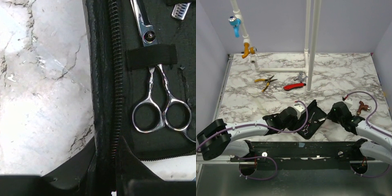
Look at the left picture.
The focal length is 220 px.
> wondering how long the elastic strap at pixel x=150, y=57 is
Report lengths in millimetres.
43
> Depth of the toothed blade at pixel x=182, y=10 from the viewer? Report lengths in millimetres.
183
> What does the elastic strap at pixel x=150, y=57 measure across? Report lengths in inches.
0.7
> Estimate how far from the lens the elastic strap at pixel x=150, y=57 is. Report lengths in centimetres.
18.1
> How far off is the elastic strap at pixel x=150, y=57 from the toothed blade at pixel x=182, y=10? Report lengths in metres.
0.048
